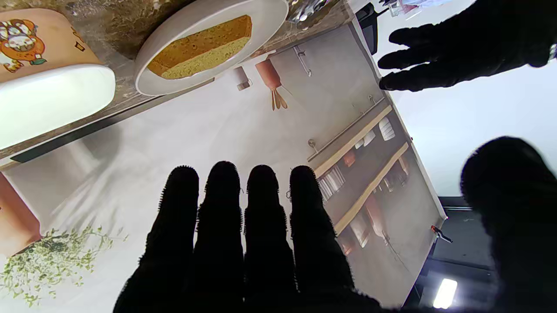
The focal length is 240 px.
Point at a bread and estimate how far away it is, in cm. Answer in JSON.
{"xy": [200, 51], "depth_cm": 33.9}
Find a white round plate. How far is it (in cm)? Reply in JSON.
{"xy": [206, 13], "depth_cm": 24.5}
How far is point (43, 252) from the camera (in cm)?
48.0
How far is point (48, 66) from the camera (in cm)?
16.4
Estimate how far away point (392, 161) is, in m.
1.036
